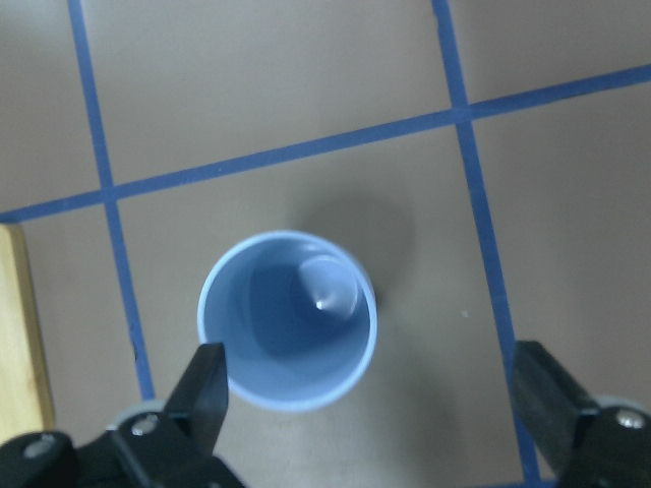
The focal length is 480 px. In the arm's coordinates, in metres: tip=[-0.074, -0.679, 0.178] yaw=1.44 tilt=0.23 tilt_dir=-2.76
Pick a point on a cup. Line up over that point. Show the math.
Cup: pixel (288, 300)
Spot straight below the gripper: (383, 300)
Offset right in the picture ≈ -0.059 m
Offset up in the picture ≈ 0.001 m
Picture right, in the arm's axes = (cos(yaw), sin(yaw)) = (cos(1.44), sin(1.44)) = (0.130, 0.991)
Picture up, in the arm's axes = (-sin(yaw), cos(yaw)) = (-0.991, 0.130)
Move = offset right × picture right + offset up × picture up = -0.059 × (0.130, 0.991) + 0.001 × (-0.991, 0.130) = (-0.009, -0.058) m
Target = tip + move = (-0.074, -0.679) + (-0.009, -0.058) = (-0.083, -0.737) m
Distance to move = √((-0.009)² + (-0.058)²) = 0.059 m
Lined up before moving (within 0.02 m)? 0.059 ≥ 0.02, so no
